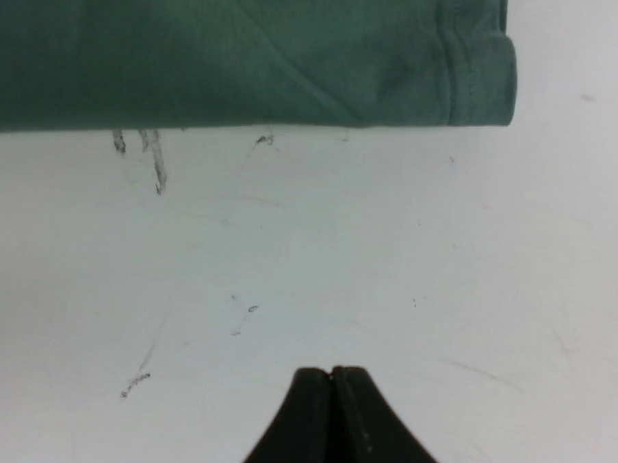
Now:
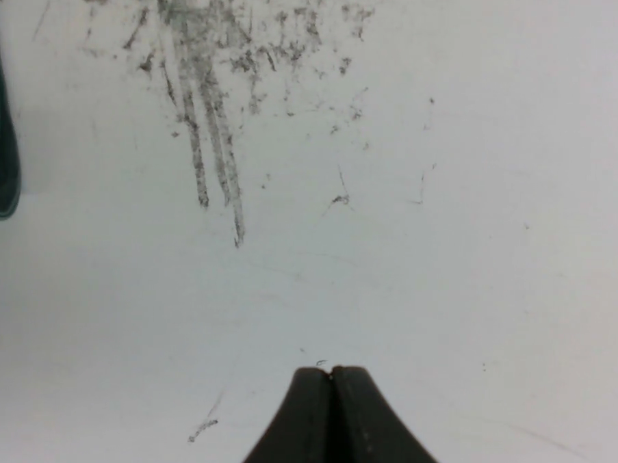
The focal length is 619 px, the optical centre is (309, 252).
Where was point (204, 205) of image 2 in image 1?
[120, 151]
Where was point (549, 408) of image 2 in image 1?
[480, 341]
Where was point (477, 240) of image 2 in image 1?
[405, 176]
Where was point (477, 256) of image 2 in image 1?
[406, 192]
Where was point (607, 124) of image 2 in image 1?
[531, 51]
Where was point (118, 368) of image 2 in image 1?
[41, 327]
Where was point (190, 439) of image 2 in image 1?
[122, 394]
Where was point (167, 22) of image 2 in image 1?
out of view
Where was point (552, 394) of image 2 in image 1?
[483, 327]
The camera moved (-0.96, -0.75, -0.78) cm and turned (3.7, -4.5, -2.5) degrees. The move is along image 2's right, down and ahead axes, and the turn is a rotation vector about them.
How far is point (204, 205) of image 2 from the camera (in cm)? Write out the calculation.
Match in image 1: (120, 151)
Lens distortion: small
With the camera's turn undone = (120, 151) rotated by (-3.7, 4.5, 2.5) degrees = (177, 186)
Disparity in x = 177 - 204 = -27 px
Pixels from centre = 177 - 309 = -132 px
Depth = (focal length * move right - pixels from centre * move ahead) / disparity = (619 * (-0.96) - (-132) * (-0.78)) / (-27) = (-594.24 - 102.96) / (-27) = -697.2 / (-27) = 25.8 cm
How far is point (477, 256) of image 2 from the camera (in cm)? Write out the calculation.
Match in image 1: (406, 192)
Lens distortion: small
With the camera's turn undone = (406, 192) rotated by (-3.7, 4.5, 2.5) degrees = (458, 237)
Disparity in x = 458 - 477 = -19 px
Pixels from centre = 458 - 309 = 149 px
Depth = (focal length * move right - pixels from centre * move ahead) / disparity = (619 * (-0.96) - 149 * (-0.78)) / (-19) = (-594.24 - (-116.22)) / (-19) = -478.02 / (-19) = 25.2 cm
